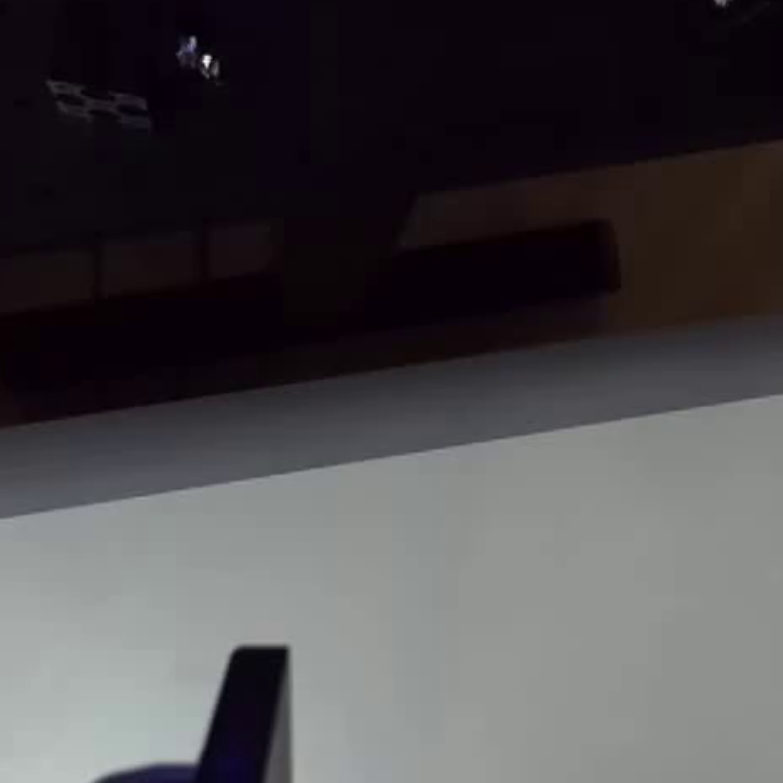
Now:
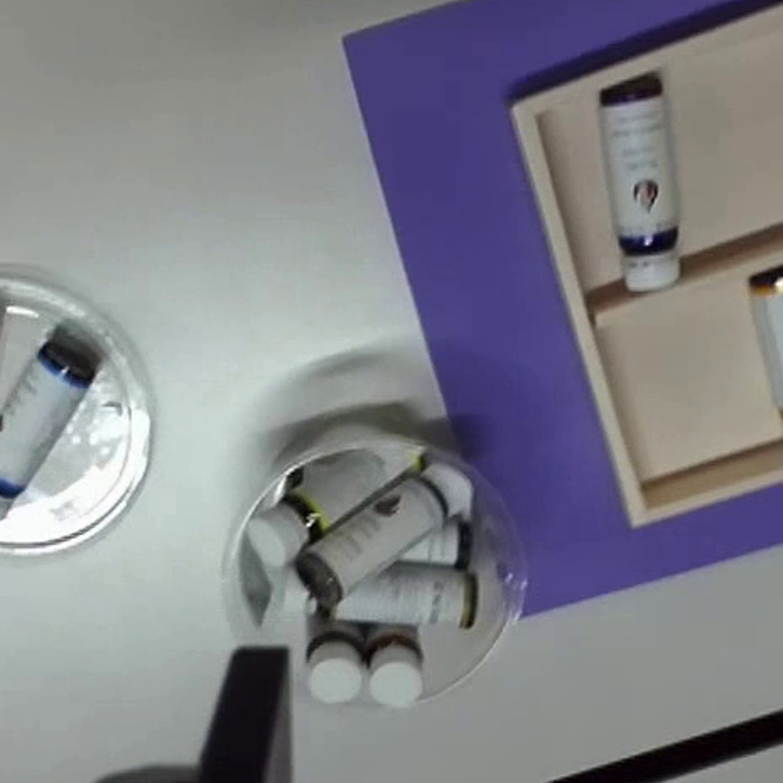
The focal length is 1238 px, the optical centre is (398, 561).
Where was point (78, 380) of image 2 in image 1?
out of view
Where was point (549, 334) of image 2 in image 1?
out of view
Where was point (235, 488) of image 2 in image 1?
out of view
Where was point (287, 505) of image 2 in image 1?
out of view
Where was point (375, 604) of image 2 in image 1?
out of view
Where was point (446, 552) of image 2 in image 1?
out of view
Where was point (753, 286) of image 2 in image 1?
out of view
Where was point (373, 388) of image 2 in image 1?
out of view
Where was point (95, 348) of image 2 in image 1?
out of view
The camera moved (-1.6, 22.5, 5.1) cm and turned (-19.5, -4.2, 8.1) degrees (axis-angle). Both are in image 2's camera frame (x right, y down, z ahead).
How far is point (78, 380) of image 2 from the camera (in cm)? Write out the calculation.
In image 1: out of view, so can't triangulate
Depth by eye ≈ 49.6 cm
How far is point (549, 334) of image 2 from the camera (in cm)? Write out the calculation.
In image 1: out of view, so can't triangulate
Depth by eye ≈ 52.4 cm
